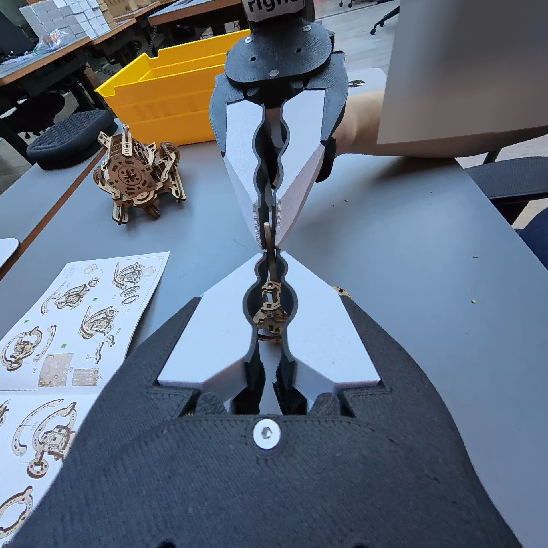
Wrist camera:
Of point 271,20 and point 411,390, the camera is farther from point 271,20.
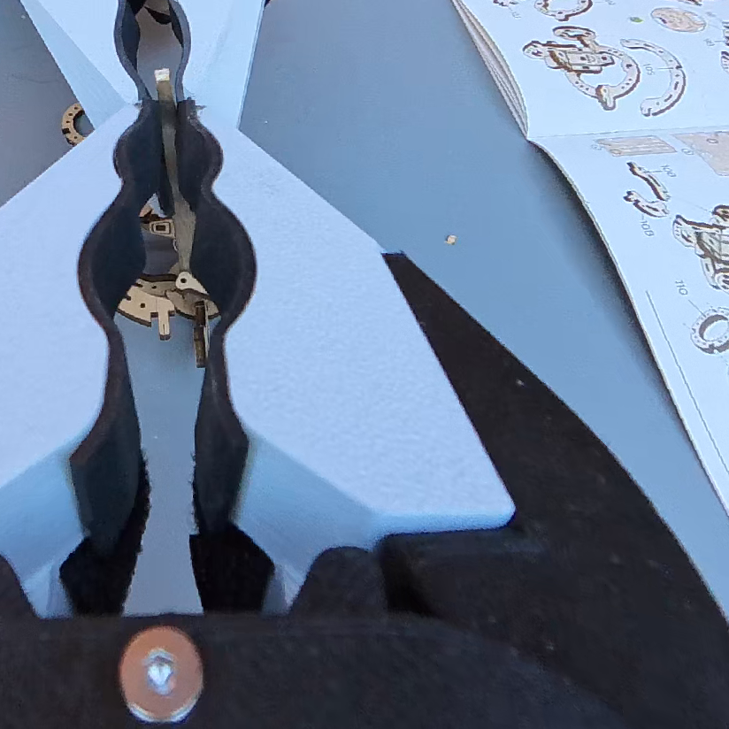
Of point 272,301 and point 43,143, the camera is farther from point 43,143.
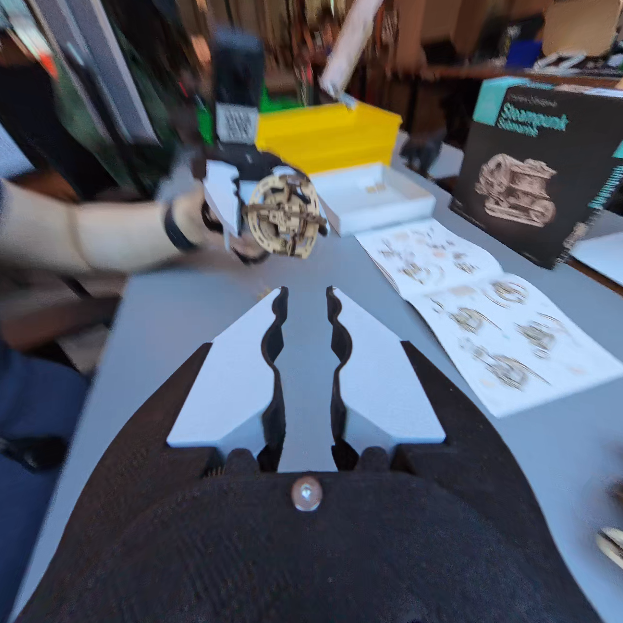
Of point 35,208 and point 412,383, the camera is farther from point 35,208.
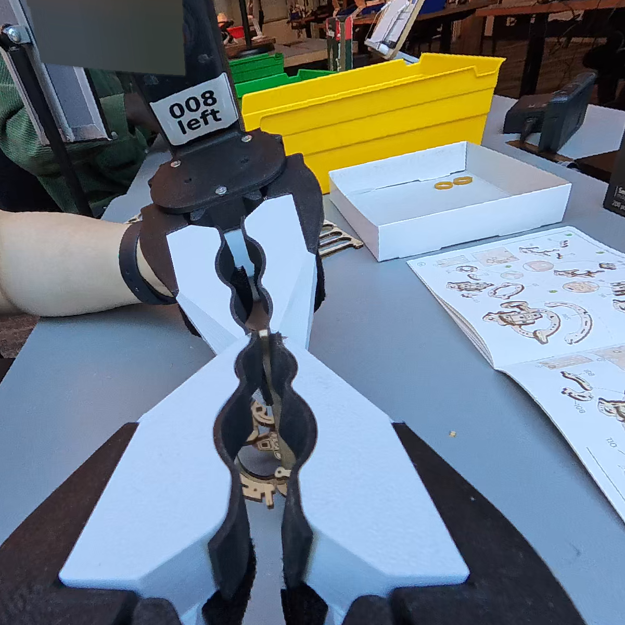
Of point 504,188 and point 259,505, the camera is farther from point 504,188.
